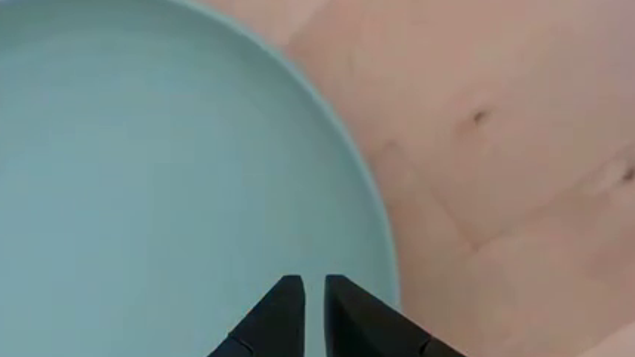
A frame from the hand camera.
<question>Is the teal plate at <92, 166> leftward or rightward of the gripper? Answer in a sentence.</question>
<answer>Relative to the gripper, the teal plate at <92, 166> is on the left.</answer>
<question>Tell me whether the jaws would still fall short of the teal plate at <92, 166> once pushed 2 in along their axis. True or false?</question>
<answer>true</answer>
